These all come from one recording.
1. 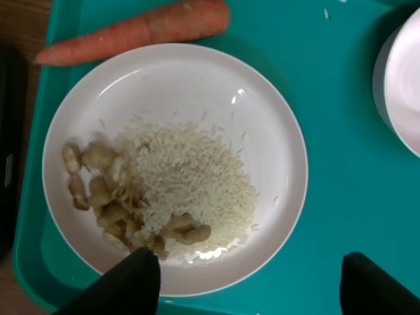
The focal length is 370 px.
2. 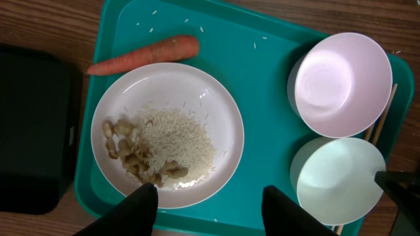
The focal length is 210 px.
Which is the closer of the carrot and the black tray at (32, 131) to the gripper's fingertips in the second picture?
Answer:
the carrot
